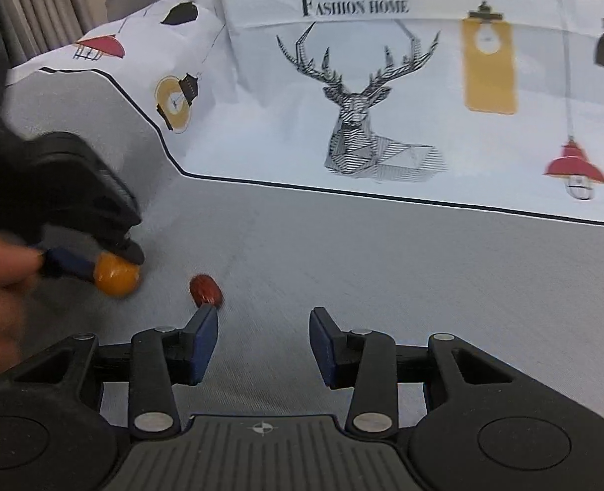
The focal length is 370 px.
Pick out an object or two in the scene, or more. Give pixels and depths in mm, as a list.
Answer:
- small dark red fruit (206, 289): 262 mm
- grey cloth (416, 272): 271 mm

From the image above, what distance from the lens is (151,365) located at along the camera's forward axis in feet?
0.247

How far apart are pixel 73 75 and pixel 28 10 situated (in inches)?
21.50

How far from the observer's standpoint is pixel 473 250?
0.908 feet

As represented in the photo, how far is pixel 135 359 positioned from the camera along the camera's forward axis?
0.253 ft

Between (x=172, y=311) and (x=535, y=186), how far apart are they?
34.9cm

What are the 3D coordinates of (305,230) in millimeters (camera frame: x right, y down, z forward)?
(3, -13, 316)

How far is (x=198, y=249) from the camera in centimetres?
31.5

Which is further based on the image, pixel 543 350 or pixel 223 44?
pixel 223 44

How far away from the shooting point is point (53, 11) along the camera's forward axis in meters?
0.574

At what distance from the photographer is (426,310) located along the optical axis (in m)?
0.247

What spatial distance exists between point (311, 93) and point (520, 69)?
250mm

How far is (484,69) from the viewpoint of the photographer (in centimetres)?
33.8

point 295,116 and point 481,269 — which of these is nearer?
point 481,269

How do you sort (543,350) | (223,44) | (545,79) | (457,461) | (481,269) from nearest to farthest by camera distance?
1. (457,461)
2. (543,350)
3. (481,269)
4. (545,79)
5. (223,44)

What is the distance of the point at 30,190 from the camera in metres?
0.139

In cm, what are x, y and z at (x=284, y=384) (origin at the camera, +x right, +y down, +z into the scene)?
(-1.0, 8.8, 22.3)

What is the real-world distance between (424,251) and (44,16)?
0.879m
